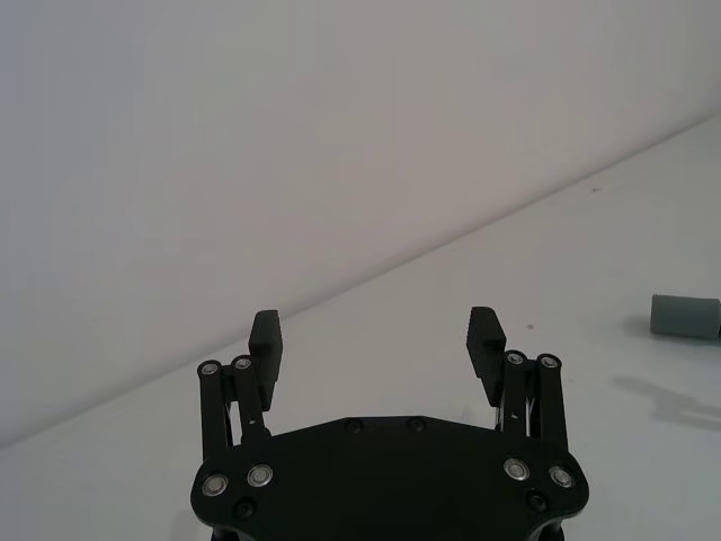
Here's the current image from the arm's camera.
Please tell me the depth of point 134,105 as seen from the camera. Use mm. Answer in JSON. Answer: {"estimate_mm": 329}
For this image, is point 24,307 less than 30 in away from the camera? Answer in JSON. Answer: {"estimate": true}
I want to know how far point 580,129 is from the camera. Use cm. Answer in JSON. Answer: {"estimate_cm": 58.3}
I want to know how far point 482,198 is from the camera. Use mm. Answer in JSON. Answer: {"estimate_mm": 542}
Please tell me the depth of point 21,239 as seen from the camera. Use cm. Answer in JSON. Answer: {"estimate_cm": 32.9}
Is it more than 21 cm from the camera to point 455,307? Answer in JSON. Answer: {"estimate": true}
